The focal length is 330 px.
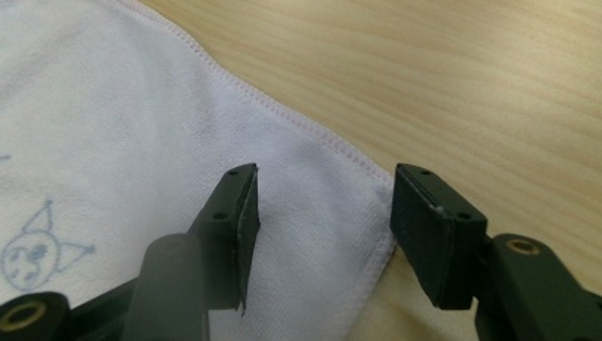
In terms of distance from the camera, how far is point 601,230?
11.1 cm

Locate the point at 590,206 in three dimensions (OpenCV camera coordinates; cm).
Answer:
(10.2, 1.3, 11.5)

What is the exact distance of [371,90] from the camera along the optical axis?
139 mm

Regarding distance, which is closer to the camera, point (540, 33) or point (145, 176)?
point (145, 176)

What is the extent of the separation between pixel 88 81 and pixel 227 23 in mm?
69

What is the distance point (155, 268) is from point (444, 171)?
0.10 metres

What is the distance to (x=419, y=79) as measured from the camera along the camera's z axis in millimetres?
141

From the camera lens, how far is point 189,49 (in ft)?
0.49

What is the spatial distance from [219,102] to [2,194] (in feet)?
0.29

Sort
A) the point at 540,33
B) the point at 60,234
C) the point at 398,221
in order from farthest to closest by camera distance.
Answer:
1. the point at 540,33
2. the point at 60,234
3. the point at 398,221

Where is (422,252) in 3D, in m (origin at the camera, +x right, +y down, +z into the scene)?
(0.029, 0.020, 0.079)

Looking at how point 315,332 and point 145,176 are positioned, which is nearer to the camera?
point 315,332

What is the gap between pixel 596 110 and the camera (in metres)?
0.13

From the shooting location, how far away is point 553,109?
13.3cm

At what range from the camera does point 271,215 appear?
108mm

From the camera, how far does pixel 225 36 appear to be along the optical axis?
0.15 meters

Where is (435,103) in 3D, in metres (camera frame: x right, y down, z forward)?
(0.056, -0.028, 0.136)

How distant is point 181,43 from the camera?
6.01 inches

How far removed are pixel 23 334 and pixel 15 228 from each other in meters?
0.09

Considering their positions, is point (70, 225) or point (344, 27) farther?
point (344, 27)

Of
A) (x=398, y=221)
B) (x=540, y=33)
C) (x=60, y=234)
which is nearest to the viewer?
(x=398, y=221)

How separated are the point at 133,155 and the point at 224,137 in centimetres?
3.7

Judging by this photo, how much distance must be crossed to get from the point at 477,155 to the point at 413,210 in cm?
5.9
